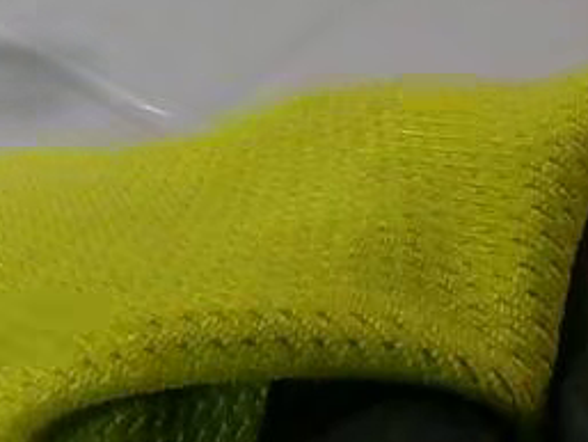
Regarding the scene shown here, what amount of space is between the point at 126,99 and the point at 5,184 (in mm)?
166

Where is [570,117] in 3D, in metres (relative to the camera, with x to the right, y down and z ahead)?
(0.022, -0.008, 0.073)

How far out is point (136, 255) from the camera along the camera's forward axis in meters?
0.08

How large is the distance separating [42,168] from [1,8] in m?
0.24

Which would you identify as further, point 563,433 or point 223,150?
point 223,150

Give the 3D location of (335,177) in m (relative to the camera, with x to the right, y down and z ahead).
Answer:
(0.003, -0.004, 0.074)

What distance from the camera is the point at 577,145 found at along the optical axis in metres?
0.07

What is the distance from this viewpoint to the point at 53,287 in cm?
8.1

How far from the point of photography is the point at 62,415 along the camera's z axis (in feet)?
0.23

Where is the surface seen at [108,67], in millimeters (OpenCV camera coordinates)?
(-55, -47, 286)

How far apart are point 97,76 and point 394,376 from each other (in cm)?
23.7

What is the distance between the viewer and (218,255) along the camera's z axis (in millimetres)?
73

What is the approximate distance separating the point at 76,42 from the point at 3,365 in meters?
0.24

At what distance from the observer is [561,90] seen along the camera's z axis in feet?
0.25

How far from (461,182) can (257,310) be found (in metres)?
0.02

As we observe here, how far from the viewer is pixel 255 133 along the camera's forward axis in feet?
0.29

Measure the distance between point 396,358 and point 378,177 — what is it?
0.055 ft

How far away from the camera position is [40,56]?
11.62 inches

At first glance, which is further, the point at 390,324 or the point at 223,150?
the point at 223,150

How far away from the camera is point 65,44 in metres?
0.30
